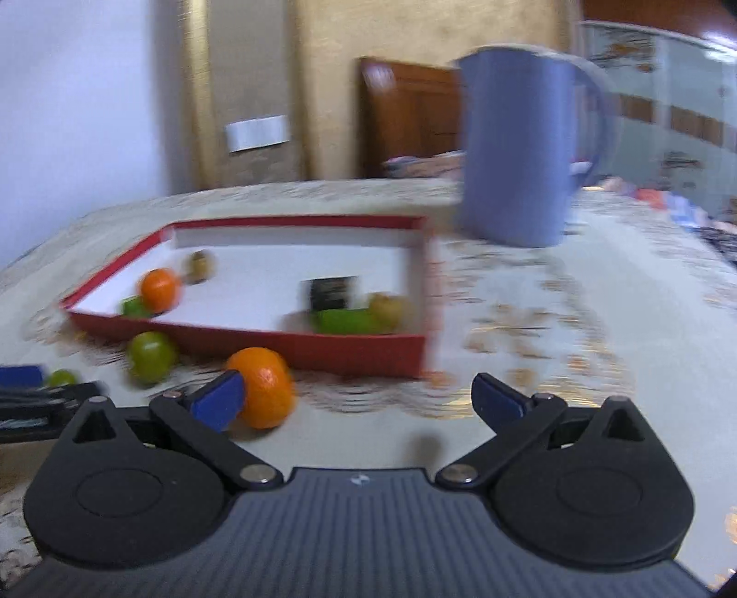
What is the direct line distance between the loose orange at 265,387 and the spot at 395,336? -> Approx. 3 inches.
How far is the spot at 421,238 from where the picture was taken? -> Approx. 14 inches.
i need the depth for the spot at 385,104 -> Approx. 44 inches.
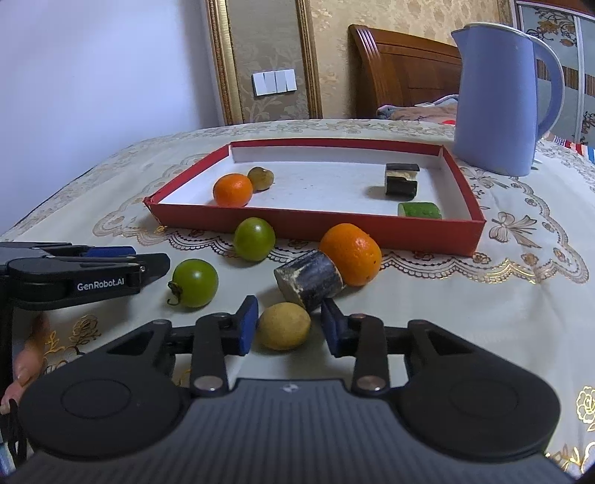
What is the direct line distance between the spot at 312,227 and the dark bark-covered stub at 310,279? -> Approx. 3 inches.
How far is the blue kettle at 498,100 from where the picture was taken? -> Approx. 11 inches.
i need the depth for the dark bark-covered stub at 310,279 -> Approx. 6 inches.
